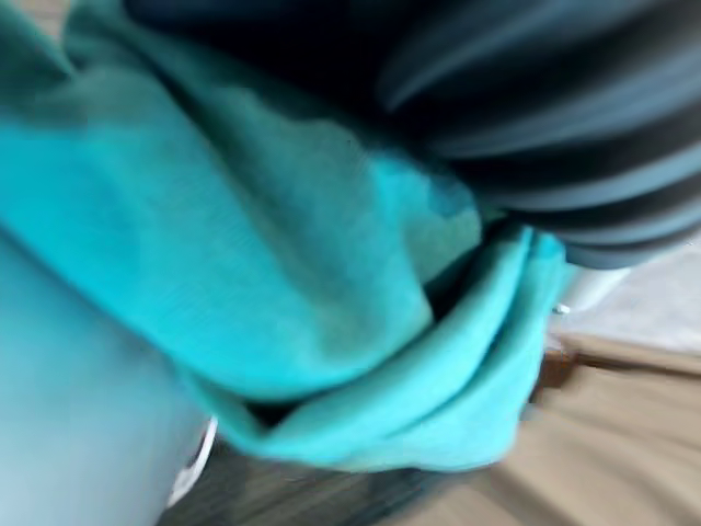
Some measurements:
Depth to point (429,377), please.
Close to 7.2 cm.
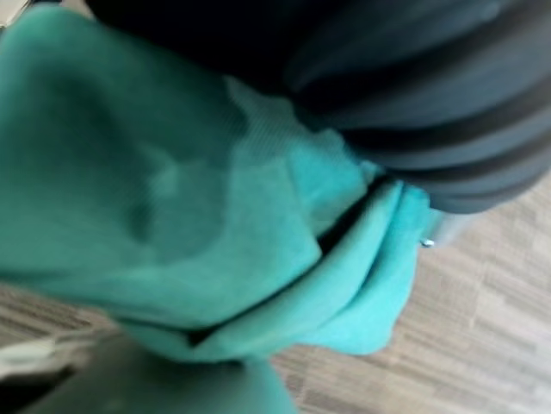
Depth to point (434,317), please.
Close to 68.4 cm.
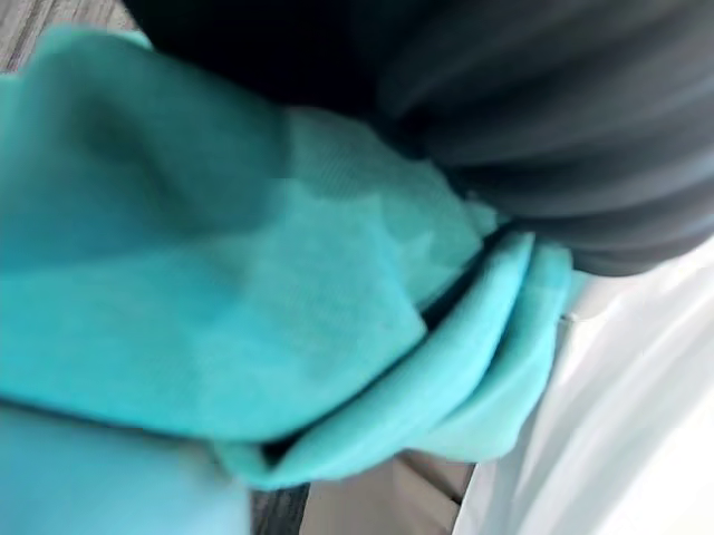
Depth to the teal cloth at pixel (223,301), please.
Close to 6.2 cm.
